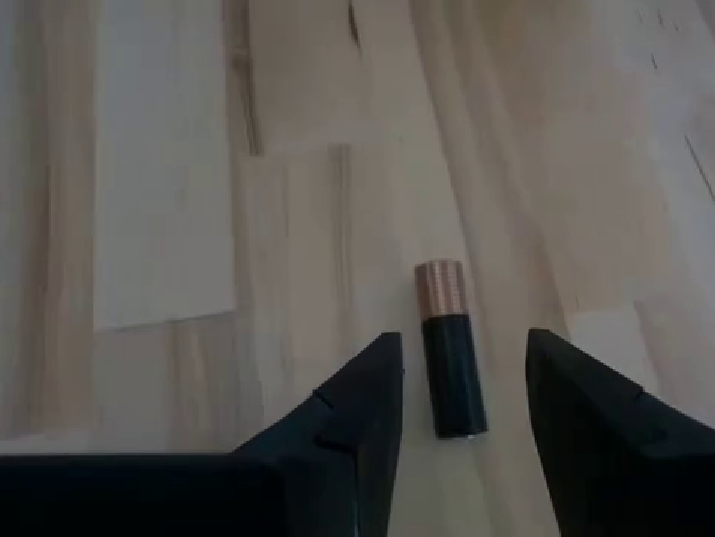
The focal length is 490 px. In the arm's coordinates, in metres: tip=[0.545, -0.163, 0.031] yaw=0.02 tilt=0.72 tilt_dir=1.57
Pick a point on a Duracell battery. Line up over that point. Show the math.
Duracell battery: at (442, 299)
Where the gripper would land: (445, 368)
Gap right in the image ≈ -0.001 m
Gap up in the image ≈ 0.020 m
Image right, in the arm's axes = (cos(yaw), sin(yaw)) = (cos(0.02), sin(0.02)) = (1.000, 0.020)
Image up, in the arm's axes = (-sin(yaw), cos(yaw)) = (-0.020, 1.000)
Move = gap right × image right + gap up × image up = -0.001 × (1.000, 0.020) + 0.020 × (-0.020, 1.000) = (-0.001, 0.020) m
New position = tip + move = (0.545, -0.163) + (-0.001, 0.020) = (0.544, -0.143) m
Length of the move = √((-0.001)² + 0.020²) = 0.02002 m
Lined up to begin with (within 0.02 m)? 0.02002 ≥ 0.02, so no
